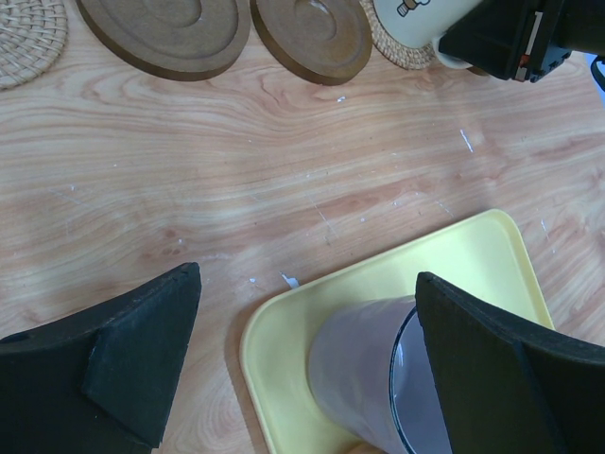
To centre the tan woven coaster @ 32,24 in a zoomed-in view, which direction should the view window pan, right or left?
Answer:
left
Which side of the tan woven coaster @ 32,24 do I nudge, left or right, so it ends up closer to the middle of the image?
Answer:
left
